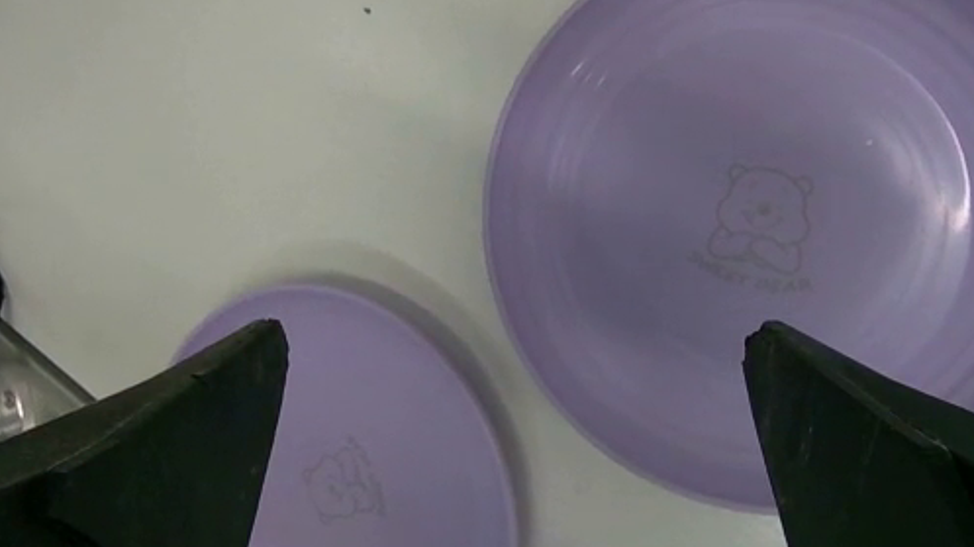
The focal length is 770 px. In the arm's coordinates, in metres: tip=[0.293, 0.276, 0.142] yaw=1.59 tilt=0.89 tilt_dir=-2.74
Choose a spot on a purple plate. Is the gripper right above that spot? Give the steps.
Purple plate: at (794, 122)
Spot straight below the gripper: (689, 263)
Error right in the image: about 0.037 m
Error up in the image: about 0.051 m
Image right, in the arm's axes = (cos(yaw), sin(yaw)) = (cos(1.59), sin(1.59)) = (-0.019, 1.000)
Image up, in the arm's axes = (-sin(yaw), cos(yaw)) = (-1.000, -0.019)
Move = error right * image right + error up * image up = 0.037 * (-0.019, 1.000) + 0.051 * (-1.000, -0.019) = (-0.052, 0.036) m
Goal = tip + move = (0.293, 0.276) + (-0.052, 0.036) = (0.241, 0.312) m
Length of the move = sqrt((-0.052)^2 + 0.036^2) = 0.063 m
Lined up (within 0.02 m)? 0.063 >= 0.02, so no
